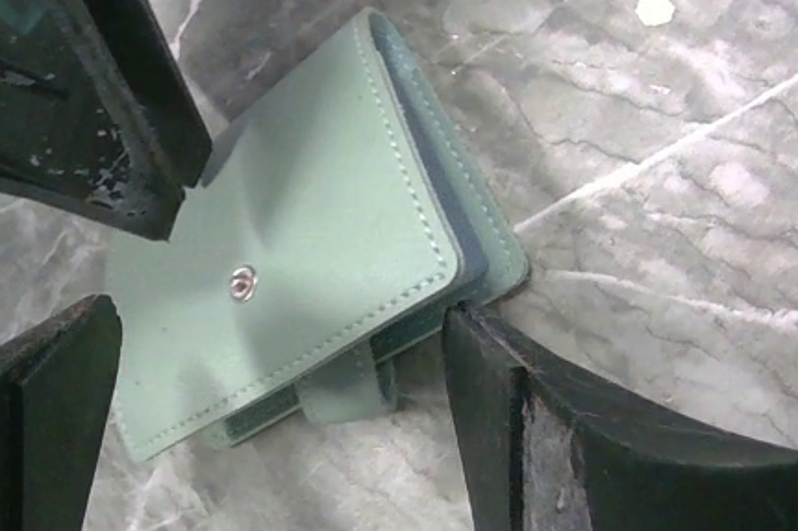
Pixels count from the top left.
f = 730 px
> The sage-green card holder at (x=341, y=219): still ahead of the fingertips after they advance 3 centimeters in the direction they face?
No.
> Does the sage-green card holder at (x=341, y=219) lie left or right of the jaws? Tell me briefly.
Easy: right.
